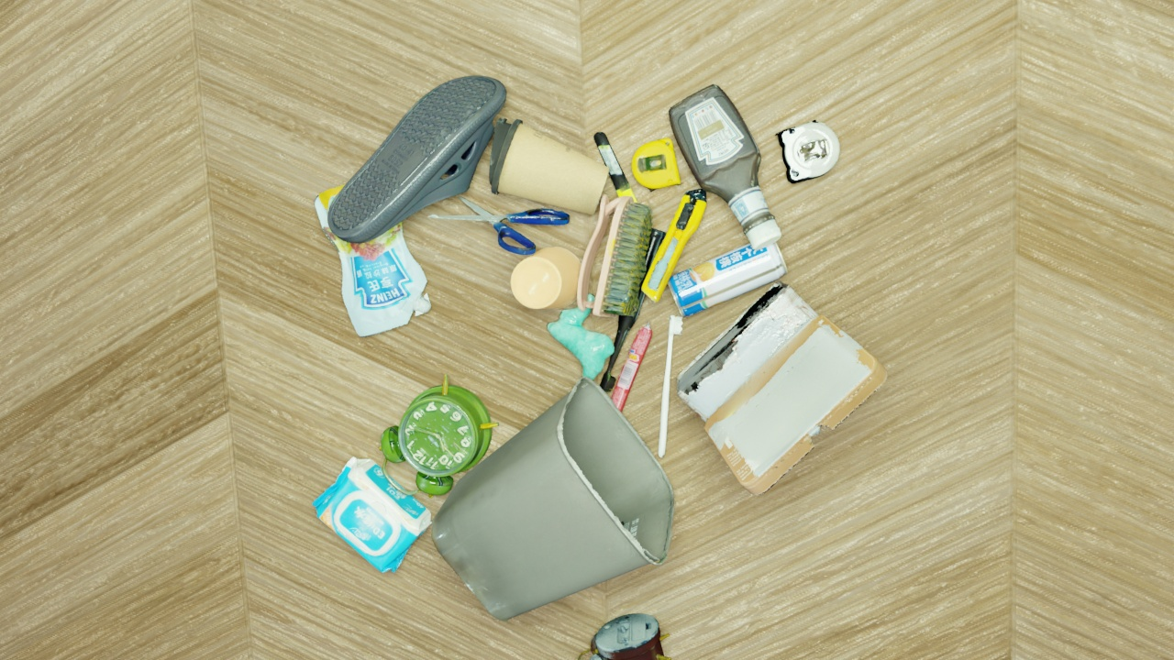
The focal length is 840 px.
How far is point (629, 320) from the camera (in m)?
1.024
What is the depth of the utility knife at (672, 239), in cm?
100.1
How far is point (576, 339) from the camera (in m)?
1.025
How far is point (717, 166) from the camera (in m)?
0.950
